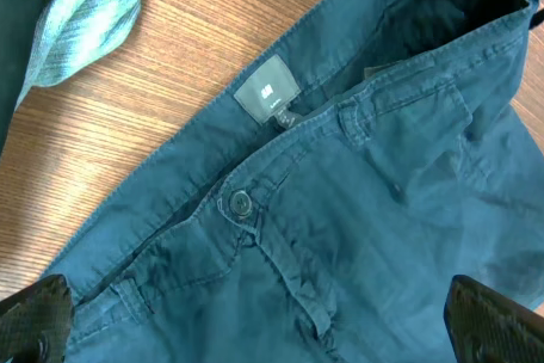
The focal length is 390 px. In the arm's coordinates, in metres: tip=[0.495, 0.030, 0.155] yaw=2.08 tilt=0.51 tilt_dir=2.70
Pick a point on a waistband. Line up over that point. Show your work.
Waistband: pixel (150, 198)
Where the gripper would land: (152, 170)
Gap right in the image ~ -0.002 m
Gap up in the image ~ -0.018 m
Image right, in the arm's axes = (cos(yaw), sin(yaw)) = (cos(2.08), sin(2.08)) = (-0.487, 0.873)
Image up, in the arm's axes = (-sin(yaw), cos(yaw)) = (-0.873, -0.487)
Move = gap right * image right + gap up * image up = -0.002 * (-0.487, 0.873) + (-0.018) * (-0.873, -0.487) = (0.017, 0.007) m
Target = tip + move = (0.495, 0.030) + (0.017, 0.007) = (0.512, 0.037) m
Length of the move = sqrt(0.017**2 + 0.007**2) = 0.018 m
Already lined up (within 0.02 m)? 0.018 < 0.02, so yes
